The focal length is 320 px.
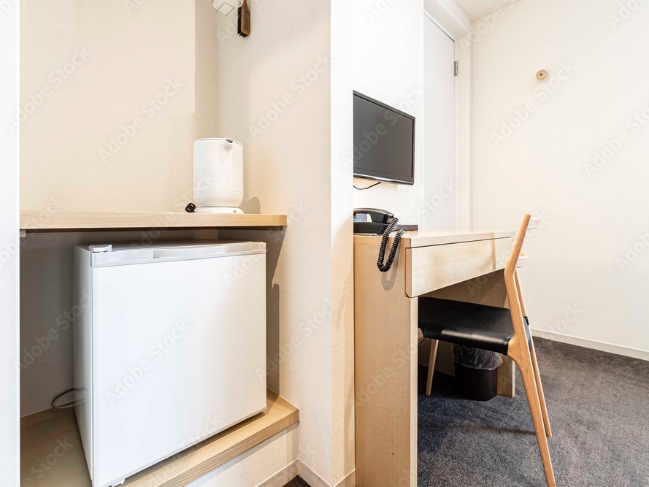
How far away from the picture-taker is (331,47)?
105 centimetres

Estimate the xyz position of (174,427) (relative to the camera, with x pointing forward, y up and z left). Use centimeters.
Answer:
(97, -54, 44)

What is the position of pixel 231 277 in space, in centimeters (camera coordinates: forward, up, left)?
(108, -11, 30)

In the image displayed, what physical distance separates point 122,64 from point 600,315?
132 inches

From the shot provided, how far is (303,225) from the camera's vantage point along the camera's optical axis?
3.80 feet

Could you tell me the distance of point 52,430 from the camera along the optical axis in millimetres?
1139

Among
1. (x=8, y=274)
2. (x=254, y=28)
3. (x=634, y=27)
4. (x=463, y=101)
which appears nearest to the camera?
(x=8, y=274)

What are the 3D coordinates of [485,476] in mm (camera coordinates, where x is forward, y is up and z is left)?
(1191, -865, -601)

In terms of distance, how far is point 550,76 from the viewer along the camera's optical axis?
2547 mm

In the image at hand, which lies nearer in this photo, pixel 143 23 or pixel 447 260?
pixel 447 260

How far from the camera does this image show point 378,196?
6.79 feet

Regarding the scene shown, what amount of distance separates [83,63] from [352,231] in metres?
1.26

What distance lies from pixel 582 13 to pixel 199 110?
9.43 ft

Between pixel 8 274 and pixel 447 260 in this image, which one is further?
pixel 447 260

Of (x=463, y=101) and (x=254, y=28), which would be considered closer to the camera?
(x=254, y=28)

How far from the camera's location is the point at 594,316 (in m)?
2.41

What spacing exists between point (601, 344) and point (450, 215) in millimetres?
1498

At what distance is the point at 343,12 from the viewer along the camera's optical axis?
1.08m

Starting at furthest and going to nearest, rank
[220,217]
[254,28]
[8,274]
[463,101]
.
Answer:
[463,101], [254,28], [220,217], [8,274]

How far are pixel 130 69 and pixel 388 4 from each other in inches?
62.3

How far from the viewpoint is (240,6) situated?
1412 mm

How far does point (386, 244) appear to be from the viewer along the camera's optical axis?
3.37ft

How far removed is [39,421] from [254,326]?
2.80ft
